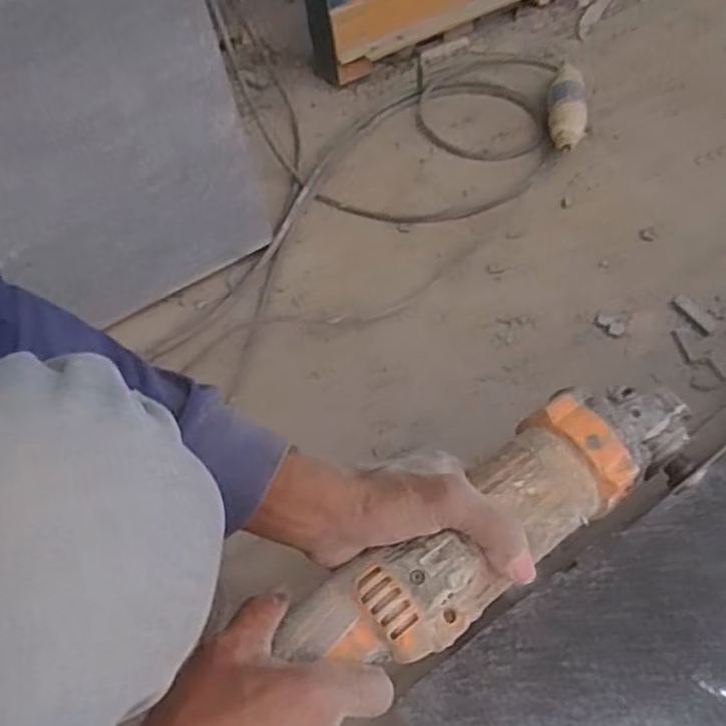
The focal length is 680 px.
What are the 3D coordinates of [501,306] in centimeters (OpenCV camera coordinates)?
(15.4, -6.3, 75.9)

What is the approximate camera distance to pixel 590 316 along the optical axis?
0.75 m

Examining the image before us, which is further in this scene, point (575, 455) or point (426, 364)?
point (426, 364)

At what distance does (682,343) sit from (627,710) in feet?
1.47

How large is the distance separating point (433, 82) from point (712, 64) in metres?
0.41

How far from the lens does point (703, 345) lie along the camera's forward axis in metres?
0.72

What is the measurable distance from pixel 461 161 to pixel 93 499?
81.6 centimetres

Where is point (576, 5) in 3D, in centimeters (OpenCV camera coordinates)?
(34.9, -58.6, 111.9)

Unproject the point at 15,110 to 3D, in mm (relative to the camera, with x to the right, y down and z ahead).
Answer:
(-293, -213, 577)

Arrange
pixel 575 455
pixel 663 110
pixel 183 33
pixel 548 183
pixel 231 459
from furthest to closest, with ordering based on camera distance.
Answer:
pixel 663 110 → pixel 548 183 → pixel 183 33 → pixel 575 455 → pixel 231 459

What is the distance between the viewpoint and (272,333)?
72.1 centimetres

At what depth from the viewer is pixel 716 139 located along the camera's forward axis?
912 millimetres

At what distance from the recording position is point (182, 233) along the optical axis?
2.363ft

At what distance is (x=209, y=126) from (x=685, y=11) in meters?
0.84

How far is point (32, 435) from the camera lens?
17.9 centimetres

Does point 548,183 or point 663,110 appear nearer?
point 548,183

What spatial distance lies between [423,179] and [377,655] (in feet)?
2.17

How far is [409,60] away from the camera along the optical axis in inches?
40.32

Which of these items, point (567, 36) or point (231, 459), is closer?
point (231, 459)

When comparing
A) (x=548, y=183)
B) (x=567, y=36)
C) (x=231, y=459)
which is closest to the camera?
(x=231, y=459)

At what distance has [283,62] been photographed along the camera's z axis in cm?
104.0

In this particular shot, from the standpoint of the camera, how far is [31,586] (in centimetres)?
15.6

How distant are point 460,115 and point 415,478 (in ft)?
2.37
